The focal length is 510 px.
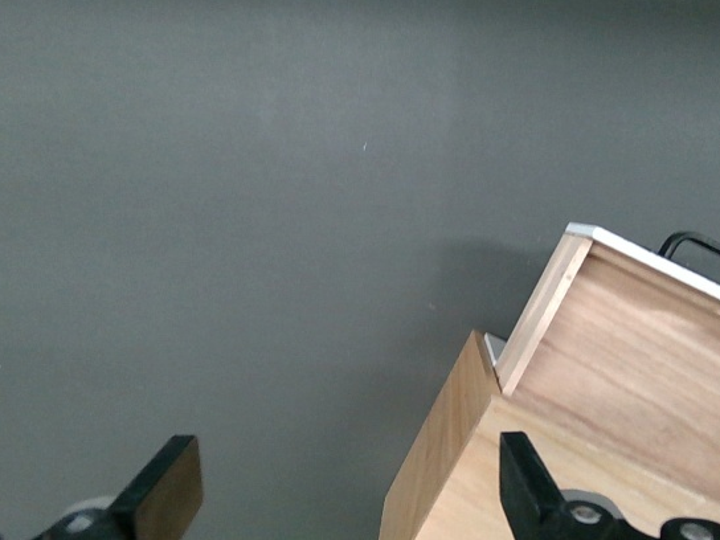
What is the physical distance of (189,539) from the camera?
72.3 cm

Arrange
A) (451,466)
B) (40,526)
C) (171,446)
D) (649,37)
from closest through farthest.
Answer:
1. (171,446)
2. (451,466)
3. (649,37)
4. (40,526)

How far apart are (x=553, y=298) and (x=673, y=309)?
13.2 centimetres

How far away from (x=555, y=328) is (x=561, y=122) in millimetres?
243

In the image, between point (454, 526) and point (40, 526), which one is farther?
point (40, 526)

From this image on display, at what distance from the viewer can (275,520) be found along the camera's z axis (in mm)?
699

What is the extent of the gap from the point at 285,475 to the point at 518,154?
506 mm

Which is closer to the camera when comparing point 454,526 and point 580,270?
point 454,526

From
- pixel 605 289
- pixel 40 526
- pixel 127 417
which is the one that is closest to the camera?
pixel 605 289

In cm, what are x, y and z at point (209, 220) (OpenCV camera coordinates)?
(-18.5, -6.1, 64.3)

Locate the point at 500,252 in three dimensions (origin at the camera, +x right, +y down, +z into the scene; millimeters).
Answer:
(167, -21, 600)

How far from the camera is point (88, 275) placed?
67.8 centimetres

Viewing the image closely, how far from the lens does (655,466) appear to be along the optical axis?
0.478 metres

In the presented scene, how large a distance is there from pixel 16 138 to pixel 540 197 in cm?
64.9

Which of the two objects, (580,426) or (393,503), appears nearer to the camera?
(580,426)

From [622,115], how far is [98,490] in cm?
83.5

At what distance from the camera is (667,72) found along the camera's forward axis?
542mm

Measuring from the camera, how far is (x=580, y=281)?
471 mm

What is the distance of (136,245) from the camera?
662 mm

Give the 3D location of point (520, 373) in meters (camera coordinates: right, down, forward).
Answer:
(0.140, 0.090, 0.438)

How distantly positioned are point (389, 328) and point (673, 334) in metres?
0.307

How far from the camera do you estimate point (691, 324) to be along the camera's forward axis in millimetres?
462

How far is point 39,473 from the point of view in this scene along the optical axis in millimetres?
739
